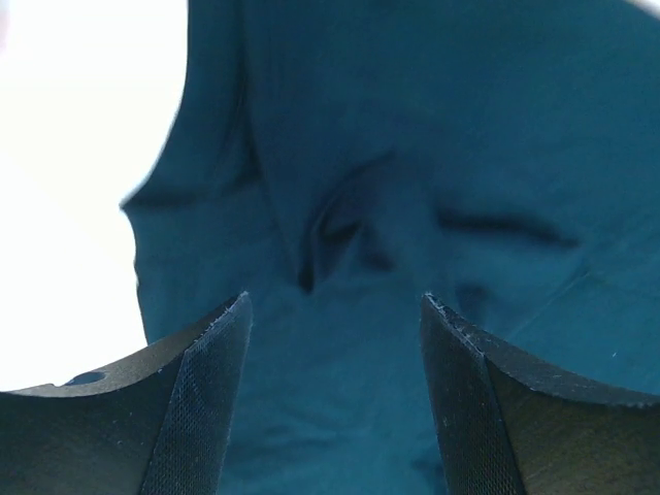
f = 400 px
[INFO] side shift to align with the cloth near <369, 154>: Right 1.6 cm
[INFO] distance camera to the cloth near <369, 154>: 19.4 cm
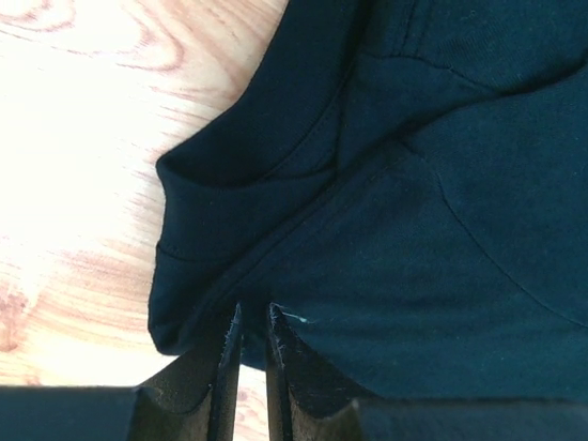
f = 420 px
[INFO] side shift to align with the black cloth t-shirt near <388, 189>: Right 4.6 cm
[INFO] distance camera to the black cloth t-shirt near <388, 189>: 13.8 cm
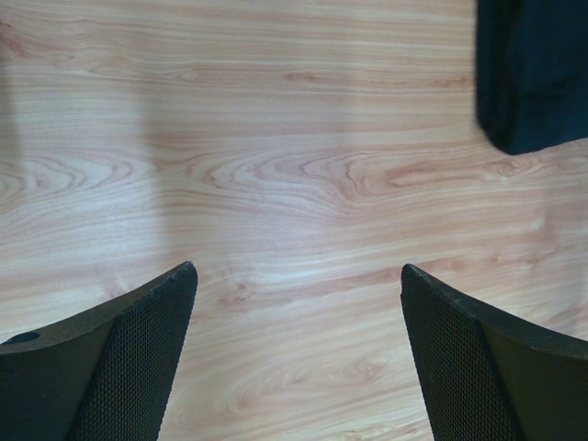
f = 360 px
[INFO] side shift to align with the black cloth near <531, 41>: Right 20.8 cm
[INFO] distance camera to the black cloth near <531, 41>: 31.8 cm
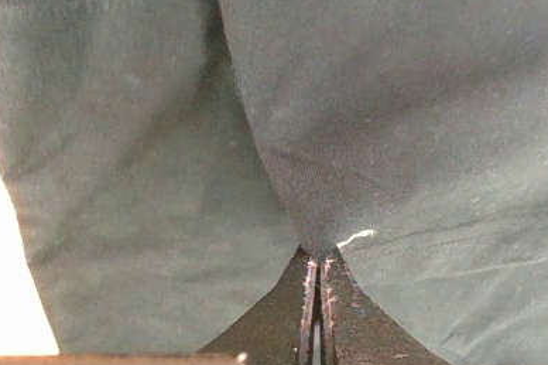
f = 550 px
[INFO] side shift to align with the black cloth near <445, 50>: Right 4.0 cm
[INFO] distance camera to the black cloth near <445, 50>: 17.4 cm
